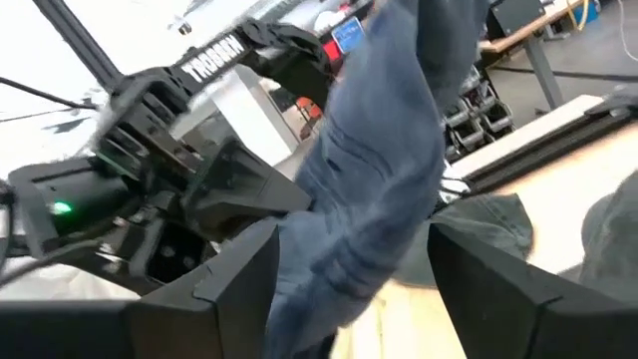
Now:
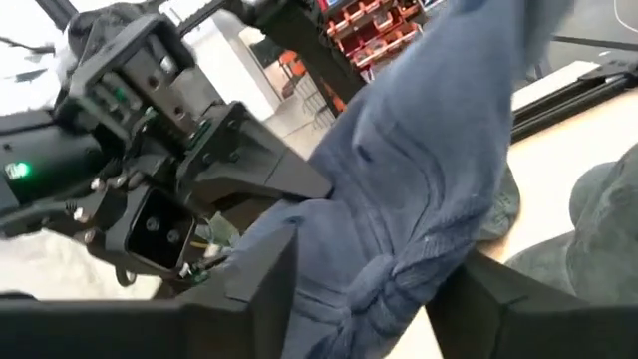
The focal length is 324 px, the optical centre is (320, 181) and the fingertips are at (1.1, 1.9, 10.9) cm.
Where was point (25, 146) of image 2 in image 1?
[66, 187]
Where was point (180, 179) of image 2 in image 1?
[186, 208]
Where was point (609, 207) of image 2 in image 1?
[611, 234]
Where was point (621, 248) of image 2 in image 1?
[626, 274]
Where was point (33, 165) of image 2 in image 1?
[72, 202]
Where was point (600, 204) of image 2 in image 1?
[603, 232]
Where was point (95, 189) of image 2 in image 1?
[119, 226]
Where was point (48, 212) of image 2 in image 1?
[83, 249]
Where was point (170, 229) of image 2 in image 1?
[185, 255]
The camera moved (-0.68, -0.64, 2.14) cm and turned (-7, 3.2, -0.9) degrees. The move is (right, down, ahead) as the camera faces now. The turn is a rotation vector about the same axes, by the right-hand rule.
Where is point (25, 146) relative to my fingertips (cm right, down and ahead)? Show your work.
In image 1: (66, 187)
Lens distortion: small
Corrected for the turn = (66, 187) rotated by (7, -3.2, 0.9) degrees = (34, 142)
Disparity in x = 34 − 25 = 9 px, too small to triangulate
Depth ≈ 19.1 cm
Right of the camera ≈ -17.6 cm
Down from the camera ≈ -2.1 cm
Offset = (right, down, depth) − fingertips = (-17.6, -2.1, 19.1) − (1.1, 1.9, 10.9) = (-18.7, -4.0, 8.2) cm
Is that point where the fingertips would close? no
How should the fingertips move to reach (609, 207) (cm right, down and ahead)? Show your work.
In image 1: (611, 234)
Lens distortion: small
Corrected for the turn = (611, 234) rotated by (7, -3.2, 0.9) degrees = (576, 197)
Disparity in x = 576 − 609 = -33 px
Pixels from centre = 576 − 320 = 256 px
Depth = (focal length × move right − pixels from centre × move ahead) ÷ disparity = (324 × (-0.68) − 256 × 2.14) ÷ (-33) = (-220.32 − 547.84) ÷ (-33) = -768.16 ÷ (-33) = 23.3 cm
Right of the camera ≈ 21.1 cm
Down from the camera ≈ 1.9 cm
Offset = (right, down, depth) − fingertips = (21.1, 1.9, 23.3) − (1.1, 1.9, 10.9) = (20.0, 0.0, 12.4) cm
Is that point where the fingertips would close? no
